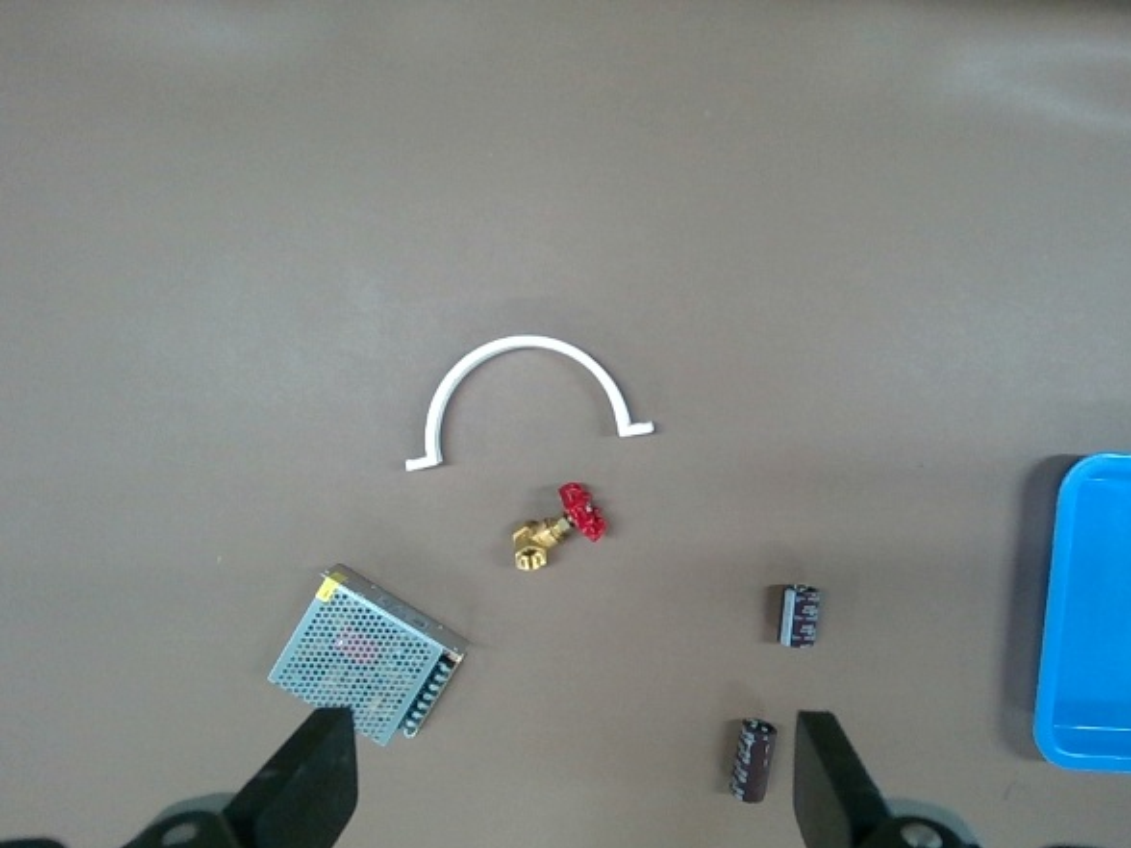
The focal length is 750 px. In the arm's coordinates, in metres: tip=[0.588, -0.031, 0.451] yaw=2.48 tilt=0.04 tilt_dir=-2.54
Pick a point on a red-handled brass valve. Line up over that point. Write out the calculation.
Red-handled brass valve: at (535, 537)
Where the gripper would land: (604, 517)
Gap right in the image ≈ -0.054 m
Gap up in the image ≈ -0.012 m
Image right, in the arm's axes = (cos(yaw), sin(yaw)) = (cos(2.48), sin(2.48)) = (-0.789, 0.614)
Image up, in the arm's axes = (-sin(yaw), cos(yaw)) = (-0.614, -0.789)
Move = gap right · image right + gap up · image up = -0.054 · (-0.789, 0.614) + (-0.012) · (-0.614, -0.789) = (0.050, -0.024) m
Target = tip + move = (0.588, -0.031) + (0.050, -0.024) = (0.638, -0.055) m
Distance to move = √(0.050² + (-0.024)²) = 0.055 m
Lined up before the move (within 0.02 m)? 0.055 ≥ 0.02, so no
